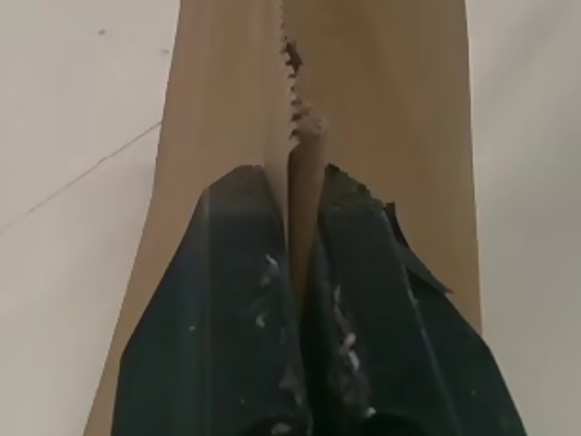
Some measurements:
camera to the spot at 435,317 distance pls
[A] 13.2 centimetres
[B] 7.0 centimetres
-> [B]
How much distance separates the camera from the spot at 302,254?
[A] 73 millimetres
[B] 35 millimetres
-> [A]
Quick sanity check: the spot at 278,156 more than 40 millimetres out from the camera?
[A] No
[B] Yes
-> [B]
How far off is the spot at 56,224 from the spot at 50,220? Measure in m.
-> 0.004 metres
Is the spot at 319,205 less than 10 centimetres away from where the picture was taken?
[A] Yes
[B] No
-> [A]
